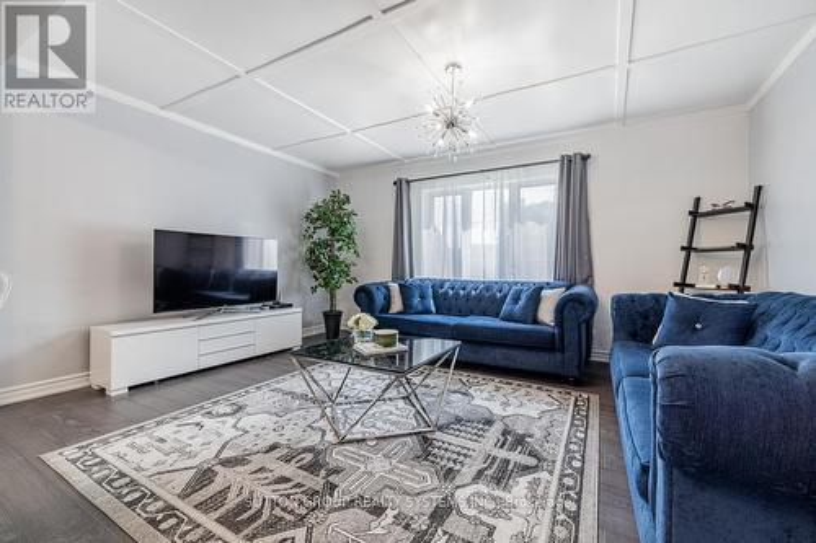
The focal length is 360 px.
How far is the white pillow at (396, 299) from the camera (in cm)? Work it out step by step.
Endpoints: (395, 282), (396, 313)
Physical span ~ 36.4 cm
Span in the image = sqrt((396 - 395)**2 + (313 - 282)**2) = 31 px
Distance from the camera = focal length * physical span / span in the image = 360 * 36.4 / 31 = 422.7 cm
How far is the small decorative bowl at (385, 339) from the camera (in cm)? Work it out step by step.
Endpoints: (372, 338), (398, 338)
Physical span ~ 17.3 cm
Span in the image = 398 - 372 = 26 px
Distance from the camera = focal length * physical span / span in the image = 360 * 17.3 / 26 = 239.5 cm
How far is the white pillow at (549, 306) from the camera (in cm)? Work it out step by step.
Endpoints: (556, 287), (543, 324)
Physical span ~ 38.1 cm
Span in the image = sqrt((556 - 543)**2 + (324 - 287)**2) = 39 px
Distance from the camera = focal length * physical span / span in the image = 360 * 38.1 / 39 = 351.7 cm
